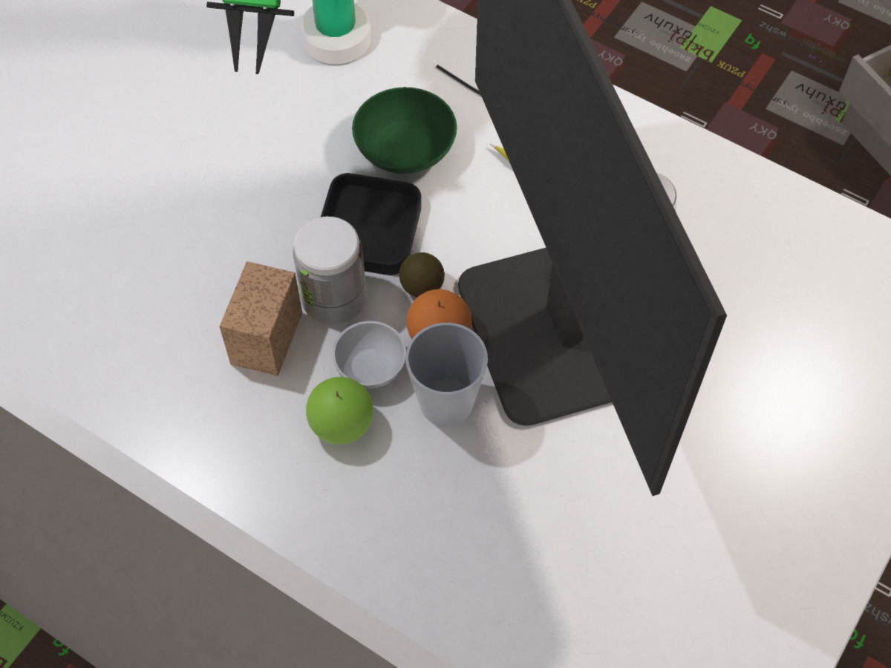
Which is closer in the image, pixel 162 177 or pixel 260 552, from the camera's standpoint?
pixel 260 552

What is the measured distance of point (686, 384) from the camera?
1.08 meters

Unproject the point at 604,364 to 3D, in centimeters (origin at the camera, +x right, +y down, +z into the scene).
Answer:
(16.2, 3.1, 130.7)

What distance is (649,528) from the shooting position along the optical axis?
4.590 ft

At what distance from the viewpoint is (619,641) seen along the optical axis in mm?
1336

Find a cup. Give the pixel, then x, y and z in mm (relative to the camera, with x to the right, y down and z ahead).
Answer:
(446, 370), at (1, 42, 1473)

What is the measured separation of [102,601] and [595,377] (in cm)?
60.8

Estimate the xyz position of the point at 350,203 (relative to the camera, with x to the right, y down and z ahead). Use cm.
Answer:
(-11.9, -16.3, 161.1)

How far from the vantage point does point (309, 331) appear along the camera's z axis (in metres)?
1.52

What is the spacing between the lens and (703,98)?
2.70 meters

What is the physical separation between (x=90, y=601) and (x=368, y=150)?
2.117ft

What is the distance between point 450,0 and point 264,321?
1606 millimetres

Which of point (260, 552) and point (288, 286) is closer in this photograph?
point (260, 552)

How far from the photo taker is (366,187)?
1.62m

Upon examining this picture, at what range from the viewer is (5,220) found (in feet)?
5.25

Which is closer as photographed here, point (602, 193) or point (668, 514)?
point (602, 193)

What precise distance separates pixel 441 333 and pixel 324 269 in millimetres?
148

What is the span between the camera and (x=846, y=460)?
1.44 m
